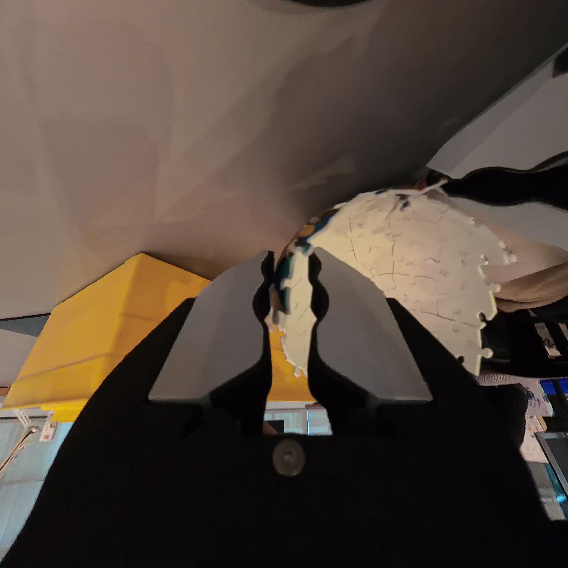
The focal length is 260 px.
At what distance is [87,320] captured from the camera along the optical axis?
0.209 m

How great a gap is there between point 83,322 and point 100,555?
0.696 feet

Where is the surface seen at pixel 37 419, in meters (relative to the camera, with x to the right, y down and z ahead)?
(-1.445, 0.792, 1.636)

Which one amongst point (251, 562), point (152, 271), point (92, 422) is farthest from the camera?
point (152, 271)

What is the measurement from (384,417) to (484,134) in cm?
8.7

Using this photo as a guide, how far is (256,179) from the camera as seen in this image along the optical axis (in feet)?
0.456

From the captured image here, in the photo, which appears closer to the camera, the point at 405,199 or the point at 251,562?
the point at 251,562

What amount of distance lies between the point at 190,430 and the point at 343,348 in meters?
0.043

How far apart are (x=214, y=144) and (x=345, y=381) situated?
114mm

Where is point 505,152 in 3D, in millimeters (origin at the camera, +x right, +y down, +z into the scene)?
(66, -39, 75)

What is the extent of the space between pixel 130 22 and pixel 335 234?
117mm

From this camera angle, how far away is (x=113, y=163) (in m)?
0.129

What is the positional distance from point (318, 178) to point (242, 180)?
4.1cm

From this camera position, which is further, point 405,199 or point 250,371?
point 405,199

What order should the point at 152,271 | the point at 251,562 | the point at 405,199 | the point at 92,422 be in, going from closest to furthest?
the point at 251,562 < the point at 92,422 < the point at 405,199 < the point at 152,271

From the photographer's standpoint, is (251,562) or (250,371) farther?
(250,371)

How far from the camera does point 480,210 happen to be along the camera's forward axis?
0.097 metres

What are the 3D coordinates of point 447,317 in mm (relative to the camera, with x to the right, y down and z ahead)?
(103, 20, 164)

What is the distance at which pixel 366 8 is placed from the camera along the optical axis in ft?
0.253

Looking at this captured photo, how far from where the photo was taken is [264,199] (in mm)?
154

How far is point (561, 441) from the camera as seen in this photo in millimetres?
1136

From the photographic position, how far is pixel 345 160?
0.128 meters

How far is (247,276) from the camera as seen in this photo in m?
0.105
